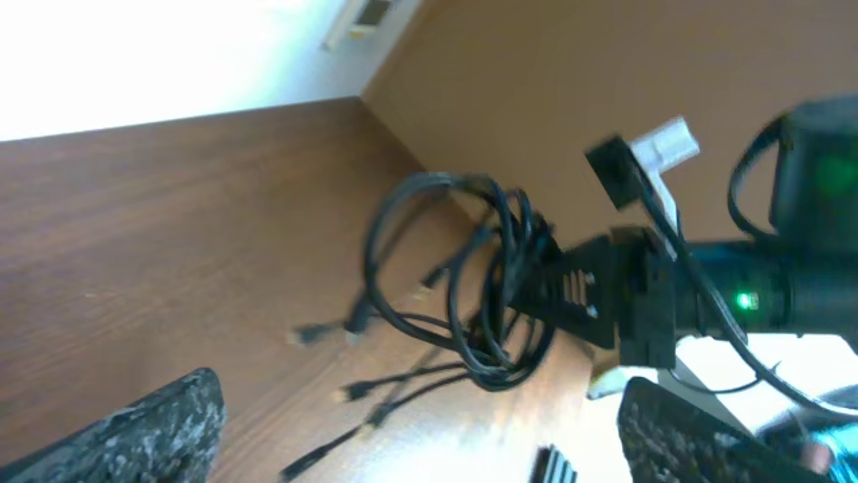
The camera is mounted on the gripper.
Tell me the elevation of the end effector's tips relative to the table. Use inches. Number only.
15
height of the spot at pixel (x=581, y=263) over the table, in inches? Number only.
14
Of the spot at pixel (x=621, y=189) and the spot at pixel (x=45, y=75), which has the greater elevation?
spot at pixel (x=621, y=189)
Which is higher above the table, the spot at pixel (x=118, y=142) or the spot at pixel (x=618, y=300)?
spot at pixel (x=618, y=300)
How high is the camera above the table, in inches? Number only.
18
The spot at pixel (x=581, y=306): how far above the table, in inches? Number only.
14
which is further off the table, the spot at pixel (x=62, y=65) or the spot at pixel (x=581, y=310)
spot at pixel (x=581, y=310)
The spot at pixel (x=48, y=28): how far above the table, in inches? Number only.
5
